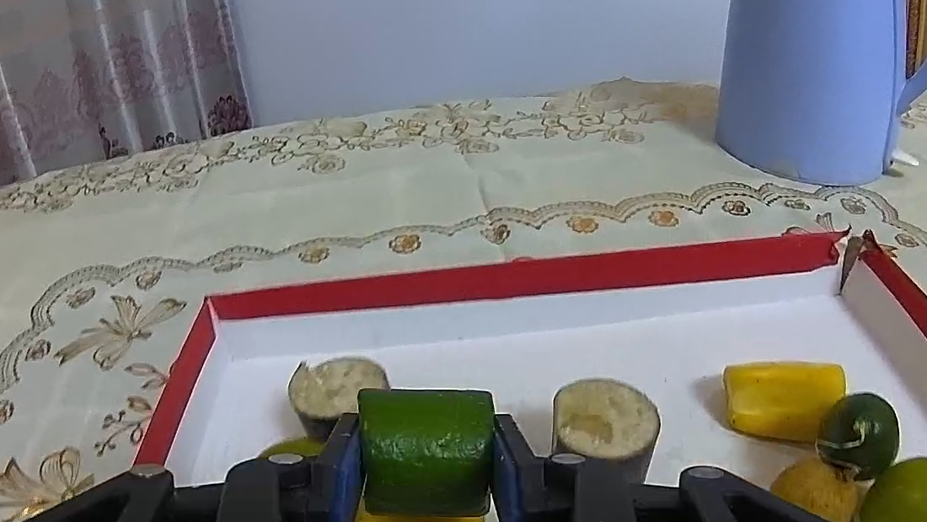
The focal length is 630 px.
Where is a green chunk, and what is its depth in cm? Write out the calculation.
Location: (424, 441)
Opposite edges: (424, 515), (426, 391)
Apparent size = √((426 − 424)² + (515 − 391)²) = 124 px
True size ≈ 2.9 cm
Depth = focal length × true size / apparent size = 630 × 2.9 / 124 = 14.7 cm
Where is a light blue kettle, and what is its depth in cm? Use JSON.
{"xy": [817, 91], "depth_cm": 37.6}
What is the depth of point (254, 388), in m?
0.269
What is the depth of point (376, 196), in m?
0.429
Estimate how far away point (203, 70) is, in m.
1.224
